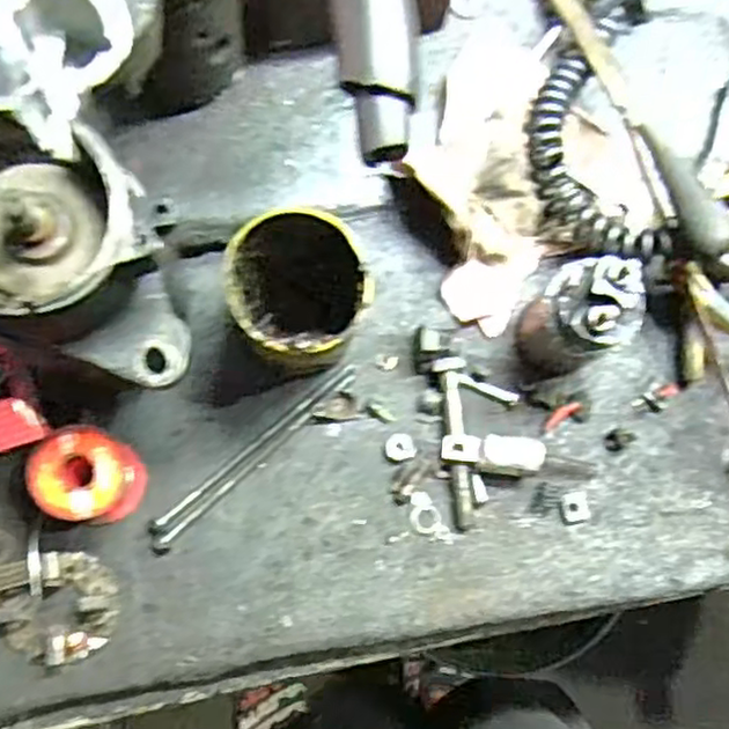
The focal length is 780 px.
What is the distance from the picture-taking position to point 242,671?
0.475 metres

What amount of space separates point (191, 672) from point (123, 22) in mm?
353

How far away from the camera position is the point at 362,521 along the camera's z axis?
506 millimetres

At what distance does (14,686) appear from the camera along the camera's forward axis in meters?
0.452

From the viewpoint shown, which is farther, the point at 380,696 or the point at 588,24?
the point at 380,696

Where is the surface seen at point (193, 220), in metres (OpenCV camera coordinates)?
(-0.107, -0.085, 0.517)

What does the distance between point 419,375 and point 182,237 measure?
0.173 metres

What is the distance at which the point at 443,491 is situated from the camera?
20.01 inches

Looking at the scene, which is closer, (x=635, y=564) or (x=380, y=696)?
(x=635, y=564)

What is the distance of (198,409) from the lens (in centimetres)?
51.3

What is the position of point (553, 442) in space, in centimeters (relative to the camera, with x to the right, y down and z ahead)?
(12.7, 5.5, 52.3)

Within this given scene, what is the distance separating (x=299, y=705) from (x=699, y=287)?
88.0 cm

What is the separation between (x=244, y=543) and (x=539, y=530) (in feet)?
0.640

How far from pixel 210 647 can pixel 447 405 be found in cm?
21.8

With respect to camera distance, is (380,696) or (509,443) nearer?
(509,443)

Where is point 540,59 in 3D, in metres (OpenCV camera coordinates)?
(0.116, -0.193, 0.554)

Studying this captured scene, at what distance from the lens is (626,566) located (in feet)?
1.655

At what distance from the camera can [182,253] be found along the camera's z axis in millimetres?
517

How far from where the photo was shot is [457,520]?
0.506m

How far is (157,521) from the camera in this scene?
1.588ft

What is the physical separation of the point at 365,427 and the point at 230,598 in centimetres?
14.1

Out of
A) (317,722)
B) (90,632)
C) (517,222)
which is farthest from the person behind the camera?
(317,722)

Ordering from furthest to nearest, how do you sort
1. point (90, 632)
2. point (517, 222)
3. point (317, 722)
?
point (317, 722) > point (517, 222) > point (90, 632)
